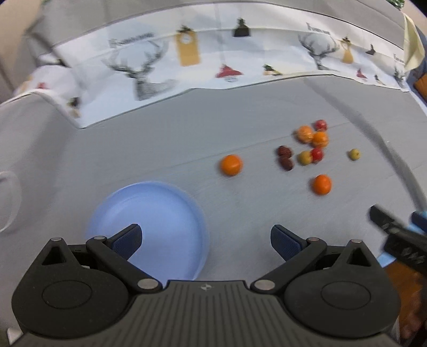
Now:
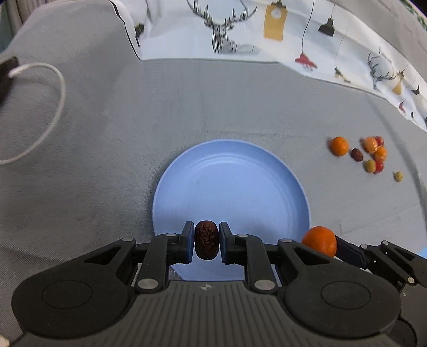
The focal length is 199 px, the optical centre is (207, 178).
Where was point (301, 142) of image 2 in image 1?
[212, 162]
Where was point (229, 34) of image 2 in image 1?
[150, 77]
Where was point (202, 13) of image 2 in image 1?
[122, 67]
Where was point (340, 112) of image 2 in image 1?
[267, 112]
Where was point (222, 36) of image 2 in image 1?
[142, 82]
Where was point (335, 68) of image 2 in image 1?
[264, 66]
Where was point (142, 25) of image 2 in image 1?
[77, 97]
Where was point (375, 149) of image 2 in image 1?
[310, 137]
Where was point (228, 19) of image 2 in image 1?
[144, 63]
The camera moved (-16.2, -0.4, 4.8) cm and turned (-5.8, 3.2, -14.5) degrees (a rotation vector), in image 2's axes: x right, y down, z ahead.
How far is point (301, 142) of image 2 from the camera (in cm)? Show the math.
Match in image 1: (212, 162)
Lens distortion: too large to triangulate
Estimated depth ~ 31.5 cm
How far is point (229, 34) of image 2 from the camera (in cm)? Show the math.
Match in image 1: (150, 77)
Lens distortion: too large to triangulate
Estimated depth ~ 40.4 cm
